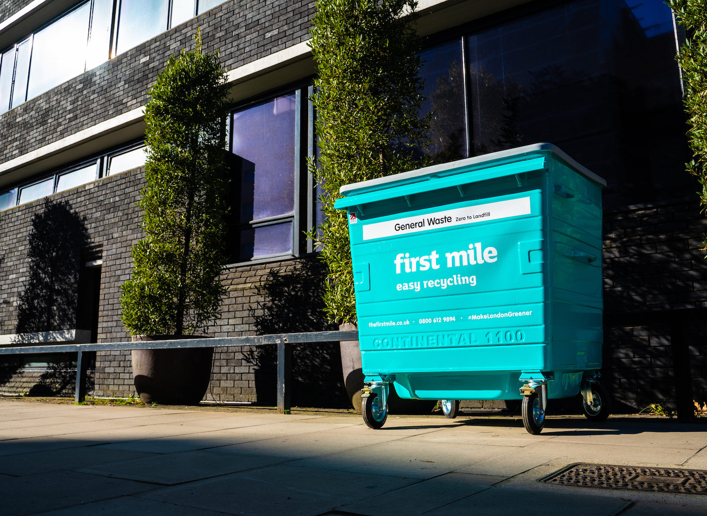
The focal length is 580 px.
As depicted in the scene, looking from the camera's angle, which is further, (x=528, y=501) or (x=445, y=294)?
(x=445, y=294)

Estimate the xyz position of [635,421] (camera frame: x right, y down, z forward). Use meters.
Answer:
(2.13, 1.24, 4.35)

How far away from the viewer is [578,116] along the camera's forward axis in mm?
6027

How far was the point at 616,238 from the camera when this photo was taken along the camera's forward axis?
5.42m

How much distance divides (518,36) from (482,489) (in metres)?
5.80

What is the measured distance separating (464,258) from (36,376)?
9761 millimetres

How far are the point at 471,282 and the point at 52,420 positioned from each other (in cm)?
409

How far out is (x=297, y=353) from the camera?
7348 mm

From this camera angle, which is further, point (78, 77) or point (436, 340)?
point (78, 77)

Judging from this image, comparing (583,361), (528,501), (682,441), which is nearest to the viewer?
(528,501)

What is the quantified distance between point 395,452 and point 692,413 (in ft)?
8.08

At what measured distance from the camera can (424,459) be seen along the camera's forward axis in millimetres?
2838

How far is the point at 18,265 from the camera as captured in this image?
1148 cm

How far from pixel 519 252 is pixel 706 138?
1.92 m

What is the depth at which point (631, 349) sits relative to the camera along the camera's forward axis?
5188 mm

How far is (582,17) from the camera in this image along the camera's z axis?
6199mm

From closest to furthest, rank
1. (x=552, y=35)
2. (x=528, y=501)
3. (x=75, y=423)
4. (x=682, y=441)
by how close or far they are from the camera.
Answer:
1. (x=528, y=501)
2. (x=682, y=441)
3. (x=75, y=423)
4. (x=552, y=35)

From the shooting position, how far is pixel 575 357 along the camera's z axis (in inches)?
146

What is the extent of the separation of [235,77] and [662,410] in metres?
6.92

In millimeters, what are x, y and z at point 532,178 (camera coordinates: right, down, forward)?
(1095, -484, 3516)

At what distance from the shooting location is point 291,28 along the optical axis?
8070 millimetres

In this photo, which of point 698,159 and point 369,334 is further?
point 698,159

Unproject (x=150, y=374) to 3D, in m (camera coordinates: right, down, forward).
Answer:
(-2.43, 1.40, 6.89)
